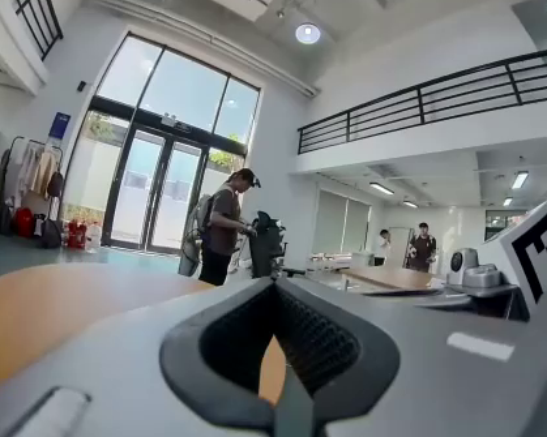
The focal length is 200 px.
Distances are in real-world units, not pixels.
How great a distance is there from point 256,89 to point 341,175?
2.974m

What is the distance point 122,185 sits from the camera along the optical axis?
294.7 cm

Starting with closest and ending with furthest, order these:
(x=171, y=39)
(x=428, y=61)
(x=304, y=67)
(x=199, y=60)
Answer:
(x=428, y=61), (x=171, y=39), (x=199, y=60), (x=304, y=67)

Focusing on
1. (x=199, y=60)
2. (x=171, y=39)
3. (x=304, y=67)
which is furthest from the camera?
(x=304, y=67)

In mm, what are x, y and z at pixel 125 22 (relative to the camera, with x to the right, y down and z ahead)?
(-2897, -3638, 2080)

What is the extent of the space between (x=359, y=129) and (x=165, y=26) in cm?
443.4

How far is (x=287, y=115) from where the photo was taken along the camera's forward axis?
4374 mm

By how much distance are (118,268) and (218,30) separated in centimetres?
468.7

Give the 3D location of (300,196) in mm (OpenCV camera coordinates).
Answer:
(676, -538, 4807)

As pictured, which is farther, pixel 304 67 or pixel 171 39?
pixel 304 67

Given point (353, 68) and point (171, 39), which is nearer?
point (171, 39)

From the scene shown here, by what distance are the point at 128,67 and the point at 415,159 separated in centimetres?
544.5

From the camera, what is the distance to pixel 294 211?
15.532ft

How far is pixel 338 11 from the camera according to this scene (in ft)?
8.593

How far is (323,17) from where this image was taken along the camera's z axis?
2.855m

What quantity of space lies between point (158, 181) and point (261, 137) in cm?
233.2

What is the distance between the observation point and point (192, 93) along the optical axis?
3378 mm

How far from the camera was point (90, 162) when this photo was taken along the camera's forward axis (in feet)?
8.401

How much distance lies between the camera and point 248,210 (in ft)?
13.343

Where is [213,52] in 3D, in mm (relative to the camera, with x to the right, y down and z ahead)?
(-1285, -3462, 3173)

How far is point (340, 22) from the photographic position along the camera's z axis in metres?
2.907

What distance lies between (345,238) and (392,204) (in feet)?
7.595

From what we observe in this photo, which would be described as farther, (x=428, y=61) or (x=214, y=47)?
(x=214, y=47)
